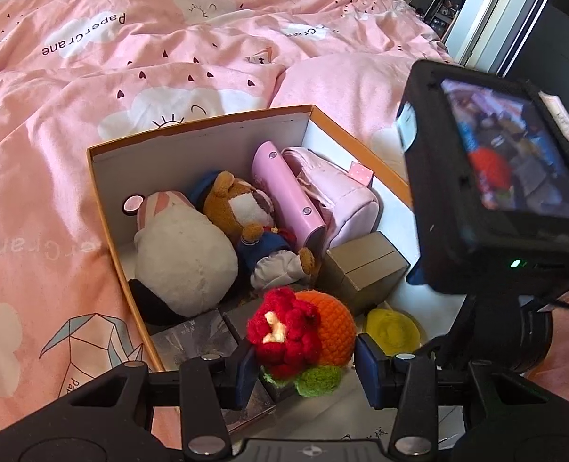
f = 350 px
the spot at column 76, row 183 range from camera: 301 millimetres.
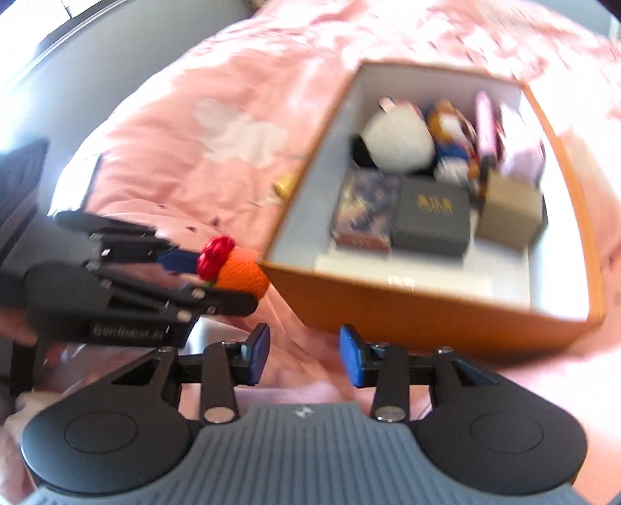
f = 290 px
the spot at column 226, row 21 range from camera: 1418 millimetres.
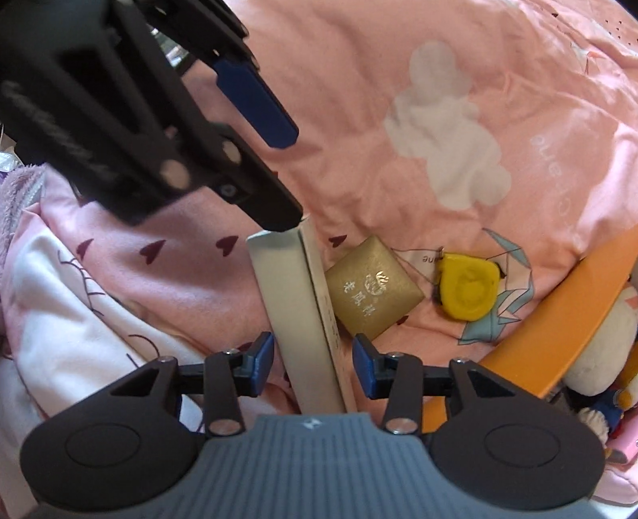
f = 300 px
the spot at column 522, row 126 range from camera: 224 millimetres.
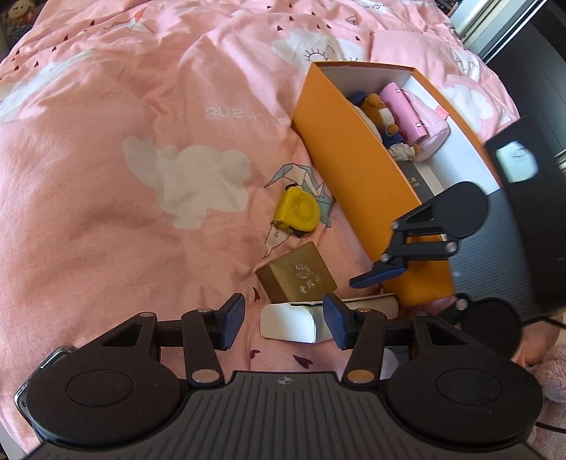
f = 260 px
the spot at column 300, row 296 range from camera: 249 millimetres.
